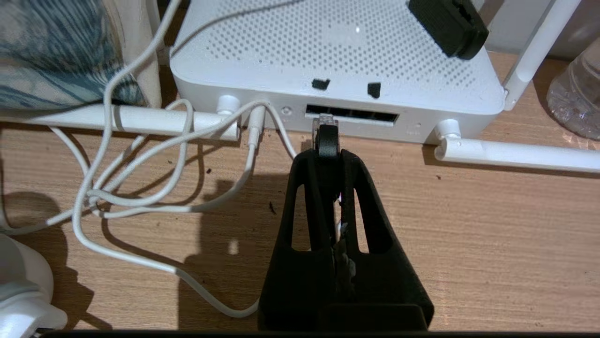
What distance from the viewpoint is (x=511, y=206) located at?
0.611 feet

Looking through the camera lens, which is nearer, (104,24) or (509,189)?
(104,24)

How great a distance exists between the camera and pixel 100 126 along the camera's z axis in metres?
0.16

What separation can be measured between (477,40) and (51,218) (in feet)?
0.82

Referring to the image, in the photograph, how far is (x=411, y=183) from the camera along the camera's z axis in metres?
0.19

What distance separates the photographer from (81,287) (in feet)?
0.48

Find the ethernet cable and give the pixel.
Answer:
(327, 140)

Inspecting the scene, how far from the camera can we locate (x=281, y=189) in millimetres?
177

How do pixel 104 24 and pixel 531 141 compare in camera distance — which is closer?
pixel 104 24

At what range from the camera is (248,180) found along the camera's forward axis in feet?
0.58

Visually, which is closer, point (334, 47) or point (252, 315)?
point (252, 315)

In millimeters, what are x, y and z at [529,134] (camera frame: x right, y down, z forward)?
(163, -29, 218)

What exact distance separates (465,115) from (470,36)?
47 millimetres

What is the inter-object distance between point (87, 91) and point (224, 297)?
127 mm

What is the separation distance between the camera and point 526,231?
17.8 centimetres

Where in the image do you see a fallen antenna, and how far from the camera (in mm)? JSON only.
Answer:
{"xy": [515, 155], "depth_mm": 176}

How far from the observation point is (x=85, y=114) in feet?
0.53

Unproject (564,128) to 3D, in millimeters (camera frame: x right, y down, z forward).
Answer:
(194, -34, 225)

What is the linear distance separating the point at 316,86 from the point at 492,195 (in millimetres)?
127
